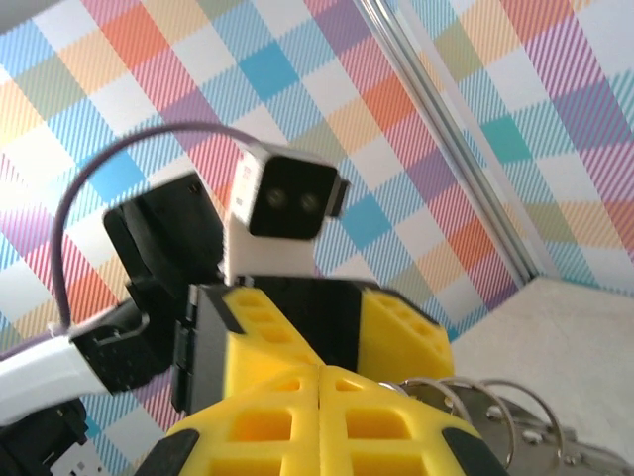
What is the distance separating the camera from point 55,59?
26.97 inches

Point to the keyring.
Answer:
(485, 402)

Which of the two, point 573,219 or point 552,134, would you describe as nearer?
point 552,134

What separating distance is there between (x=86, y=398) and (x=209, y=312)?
0.76m

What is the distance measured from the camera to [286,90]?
756 mm

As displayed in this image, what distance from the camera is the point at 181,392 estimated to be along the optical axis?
17.3cm

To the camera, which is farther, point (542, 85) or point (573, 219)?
point (573, 219)

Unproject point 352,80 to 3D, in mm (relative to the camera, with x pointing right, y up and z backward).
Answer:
(80, 317, -776)

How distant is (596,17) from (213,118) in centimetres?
59.2

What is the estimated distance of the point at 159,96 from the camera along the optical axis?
0.72 meters

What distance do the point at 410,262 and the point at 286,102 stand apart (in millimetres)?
413

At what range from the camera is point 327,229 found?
79.0 centimetres

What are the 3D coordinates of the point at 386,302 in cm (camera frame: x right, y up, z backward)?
(3.7, -3.1, -19.2)

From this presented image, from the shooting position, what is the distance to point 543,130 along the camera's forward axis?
23.68 inches

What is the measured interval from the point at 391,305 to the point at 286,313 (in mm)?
52

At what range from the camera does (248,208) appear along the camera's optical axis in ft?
0.61

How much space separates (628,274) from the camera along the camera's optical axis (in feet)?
2.04

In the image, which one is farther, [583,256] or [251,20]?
[251,20]
